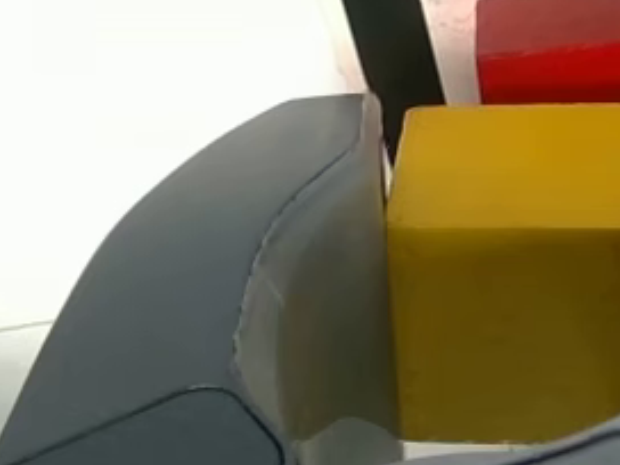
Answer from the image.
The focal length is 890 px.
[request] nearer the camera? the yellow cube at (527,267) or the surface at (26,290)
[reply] the yellow cube at (527,267)
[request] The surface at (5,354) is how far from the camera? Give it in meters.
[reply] 0.285 meters
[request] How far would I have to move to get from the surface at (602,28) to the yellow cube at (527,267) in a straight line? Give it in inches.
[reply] 2.8 inches
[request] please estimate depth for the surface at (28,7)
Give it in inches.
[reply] 8.7 inches
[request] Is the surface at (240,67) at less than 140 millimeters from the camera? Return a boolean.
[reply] false
